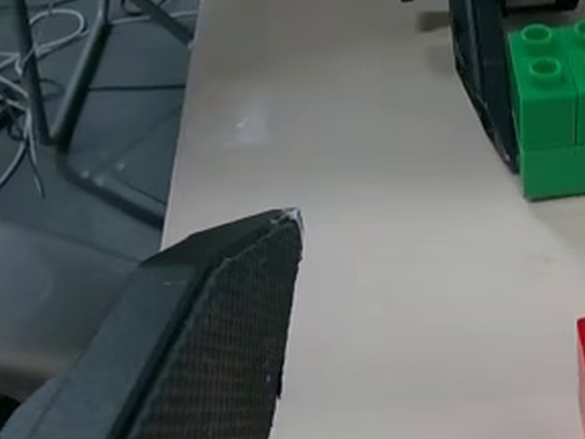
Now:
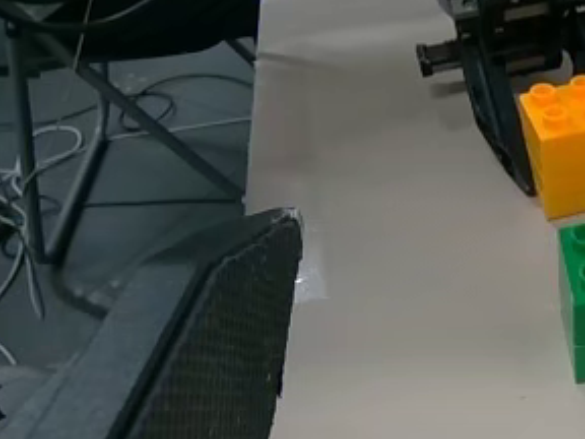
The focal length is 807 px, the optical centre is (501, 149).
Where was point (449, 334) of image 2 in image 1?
[392, 180]
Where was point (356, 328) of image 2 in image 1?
[296, 173]
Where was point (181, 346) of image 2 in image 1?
on the gripper
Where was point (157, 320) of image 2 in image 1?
on the gripper
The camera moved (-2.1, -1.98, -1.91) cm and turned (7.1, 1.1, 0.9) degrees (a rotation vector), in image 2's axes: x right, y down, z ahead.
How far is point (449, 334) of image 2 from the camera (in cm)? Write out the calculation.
Same point in image 1: (392, 180)
Lens distortion: small
Without the rotation = (392, 180) rotated by (-7.1, -1.1, -0.9) degrees = (376, 283)
Parallax in x = 376 − 449 = -73 px
Pixels from centre = 376 − 501 = -125 px
Depth = (focal length × move right − pixels from centre × move ahead) / parallax = (807 × (-2.1) − (-125) × (-1.91)) / (-73) = (-1694.7 − 238.75) / (-73) = -1933.45 / (-73) = 26.5 cm
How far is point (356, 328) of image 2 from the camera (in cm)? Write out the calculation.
Same point in image 1: (296, 173)
Lens distortion: small
Without the rotation = (296, 173) rotated by (-7.1, -1.1, -0.9) degrees = (278, 278)
Parallax in x = 278 − 356 = -78 px
Pixels from centre = 278 − 501 = -223 px
Depth = (focal length × move right − pixels from centre × move ahead) / parallax = (807 × (-2.1) − (-223) × (-1.91)) / (-78) = (-1694.7 − 425.93) / (-78) = -2120.63 / (-78) = 27.2 cm
